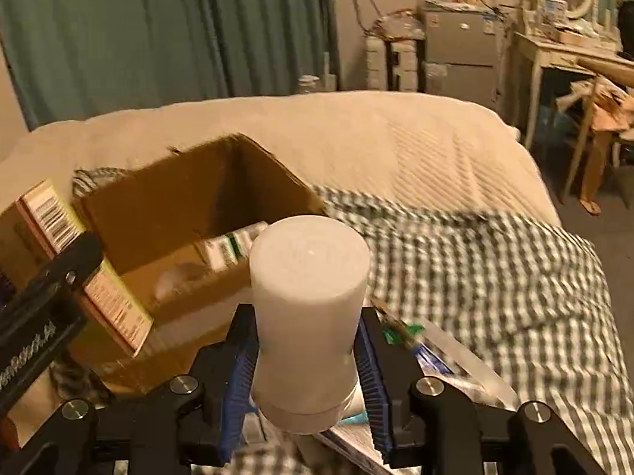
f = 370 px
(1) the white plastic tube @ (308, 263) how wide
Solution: roughly 2.8 cm
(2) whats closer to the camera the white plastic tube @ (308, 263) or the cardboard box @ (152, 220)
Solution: Pretty sure it's the white plastic tube.
